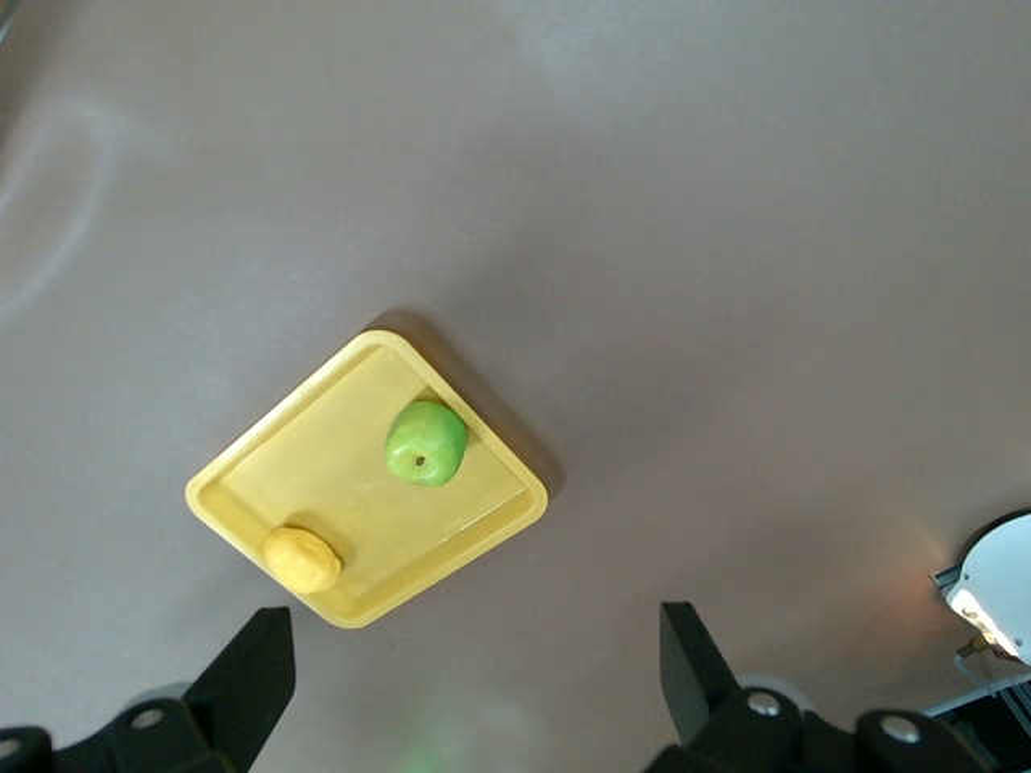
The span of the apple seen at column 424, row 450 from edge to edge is 7.1 cm.
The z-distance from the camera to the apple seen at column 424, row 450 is 58.0 cm.
